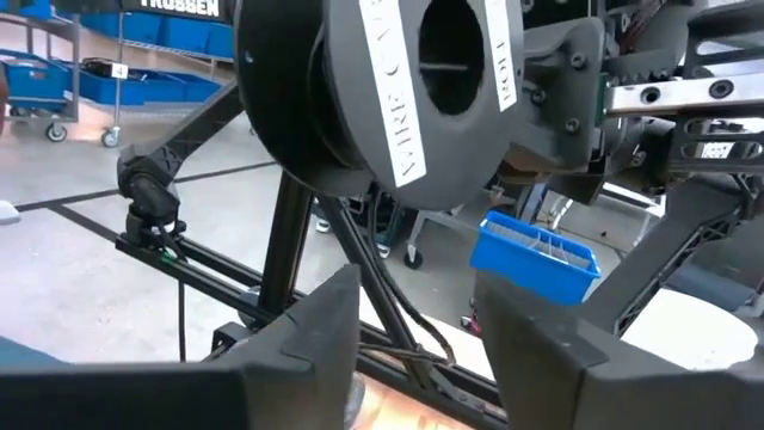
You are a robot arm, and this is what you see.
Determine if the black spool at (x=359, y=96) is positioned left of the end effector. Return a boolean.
true
